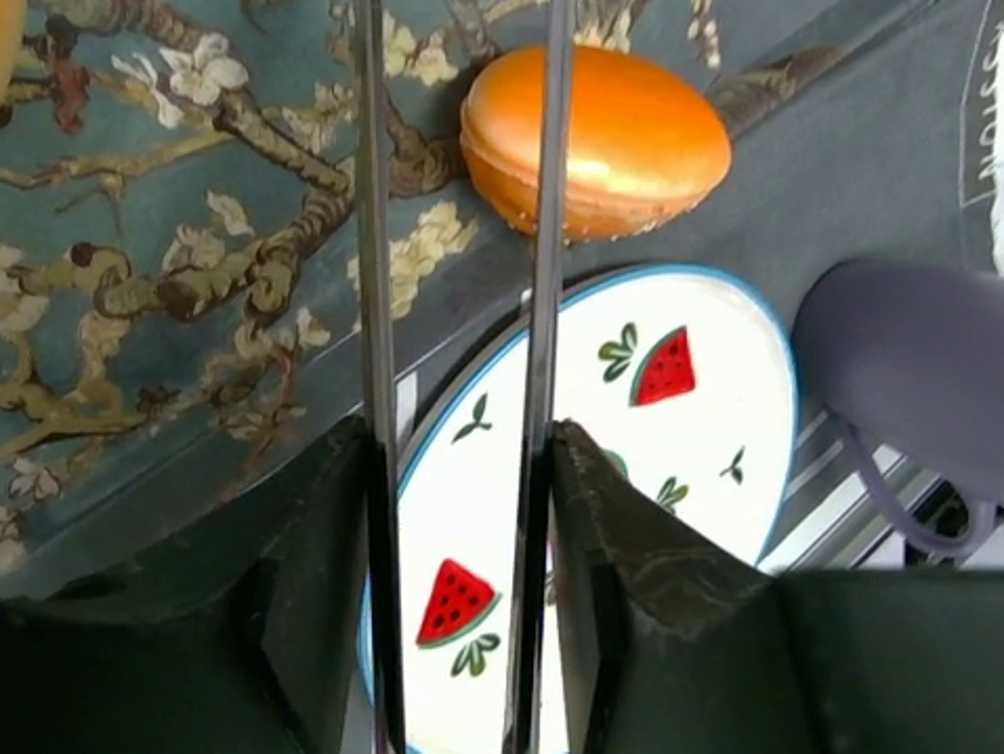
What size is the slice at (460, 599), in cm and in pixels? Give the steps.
Actual span ≈ 2.8 cm
Edge pixels: (438, 645), (474, 573)
Apparent span = √((474 − 438)² + (645 − 573)²) = 80 px
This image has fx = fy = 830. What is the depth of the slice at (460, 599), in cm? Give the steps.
Depth = focal length × actual span ÷ apparent span = 830 × 2.8 ÷ 80 = 29.1 cm
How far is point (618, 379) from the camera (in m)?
0.29
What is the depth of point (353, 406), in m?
0.24
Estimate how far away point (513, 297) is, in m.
0.25
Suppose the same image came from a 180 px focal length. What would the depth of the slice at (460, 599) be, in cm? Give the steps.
Depth = focal length × actual span ÷ apparent span = 180 × 2.8 ÷ 80 = 6.3 cm
